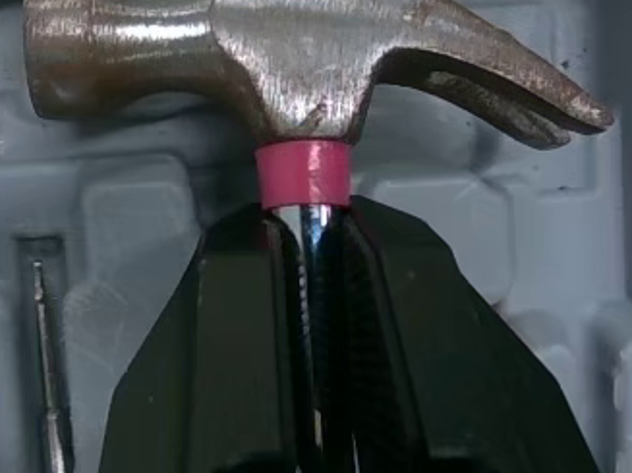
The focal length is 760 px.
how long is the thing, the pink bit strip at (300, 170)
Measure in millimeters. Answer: 11 millimeters
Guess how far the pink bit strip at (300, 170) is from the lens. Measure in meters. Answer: 0.09 meters
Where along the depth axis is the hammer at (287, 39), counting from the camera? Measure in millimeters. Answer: 93 millimeters
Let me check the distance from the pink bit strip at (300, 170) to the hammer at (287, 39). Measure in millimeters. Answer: 16 millimeters
